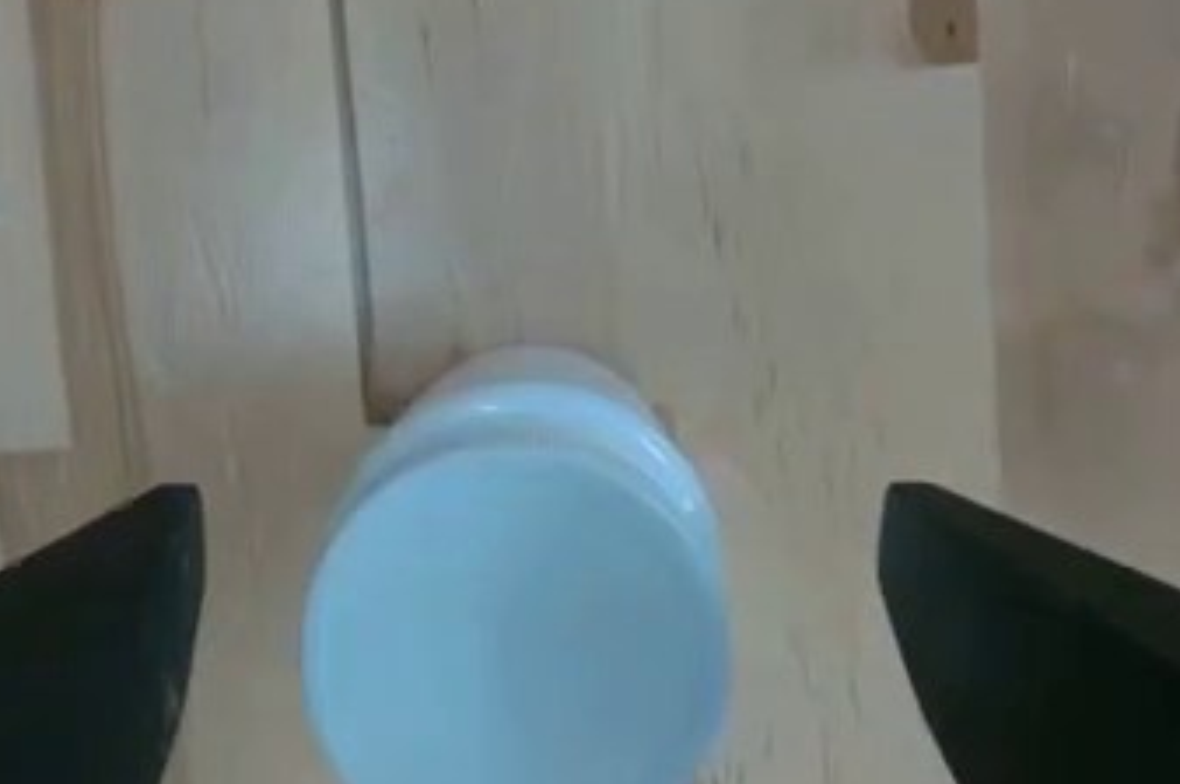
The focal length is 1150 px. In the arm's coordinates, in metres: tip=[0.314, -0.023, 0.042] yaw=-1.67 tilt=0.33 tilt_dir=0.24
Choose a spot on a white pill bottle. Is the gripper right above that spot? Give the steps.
White pill bottle: pixel (512, 645)
Going straight down, the gripper lands at: (569, 548)
Gap right in the image ≈ -0.005 m
Gap up in the image ≈ -0.004 m
Image right, in the arm's axes = (cos(yaw), sin(yaw)) = (cos(-1.67), sin(-1.67)) = (-0.099, -0.995)
Image up, in the arm's axes = (-sin(yaw), cos(yaw)) = (0.995, -0.099)
Move = gap right * image right + gap up * image up = -0.005 * (-0.099, -0.995) + (-0.004) * (0.995, -0.099) = (-0.003, 0.005) m
Target = tip + move = (0.314, -0.023) + (-0.003, 0.005) = (0.311, -0.018) m
Length of the move = sqrt((-0.003)^2 + 0.005^2) = 0.006 m
Lined up (within 0.02 m)? 0.006 < 0.02, so yes
